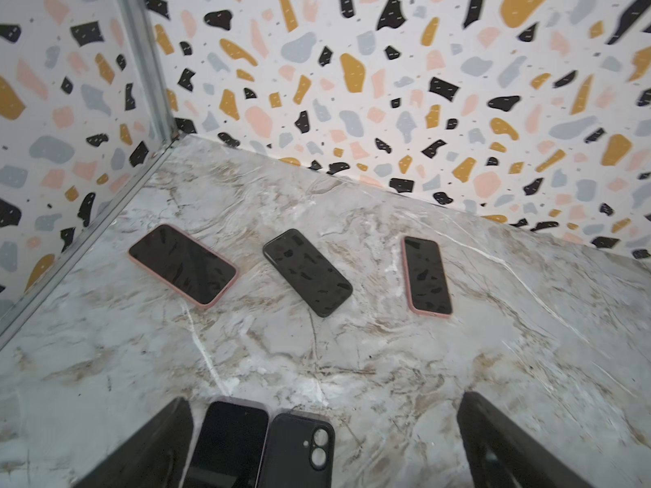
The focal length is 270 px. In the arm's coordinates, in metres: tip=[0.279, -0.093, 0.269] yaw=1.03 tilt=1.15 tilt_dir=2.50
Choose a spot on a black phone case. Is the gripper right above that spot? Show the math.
Black phone case: pixel (287, 466)
Where the gripper would land: (271, 467)
Gap right in the picture ~ 0.016 m
Gap up in the picture ~ 0.001 m
Picture right, in the arm's axes = (cos(yaw), sin(yaw)) = (cos(1.03), sin(1.03)) = (0.515, 0.857)
Picture up, in the arm's axes = (-sin(yaw), cos(yaw)) = (-0.857, 0.515)
Move = gap right * picture right + gap up * picture up = 0.016 * (0.515, 0.857) + 0.001 * (-0.857, 0.515) = (0.007, 0.014) m
New position = tip + move = (0.279, -0.093) + (0.007, 0.014) = (0.286, -0.079) m
Length of the move = sqrt(0.007**2 + 0.014**2) = 0.016 m
Lined up (within 0.02 m)? 0.016 < 0.02, so yes
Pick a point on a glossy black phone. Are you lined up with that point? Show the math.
Glossy black phone: pixel (425, 278)
Where the gripper would land: (271, 467)
Gap right in the picture ~ 0.235 m
Gap up in the picture ~ 0.245 m
Picture right, in the arm's axes = (cos(yaw), sin(yaw)) = (cos(1.03), sin(1.03)) = (0.515, 0.857)
Picture up, in the arm's axes = (-sin(yaw), cos(yaw)) = (-0.857, 0.515)
Move = gap right * picture right + gap up * picture up = 0.235 * (0.515, 0.857) + 0.245 * (-0.857, 0.515) = (-0.089, 0.328) m
New position = tip + move = (0.279, -0.093) + (-0.089, 0.328) = (0.190, 0.235) m
Length of the move = sqrt((-0.089)**2 + 0.328**2) = 0.340 m
Lined up (within 0.02 m)? 0.340 >= 0.02, so no
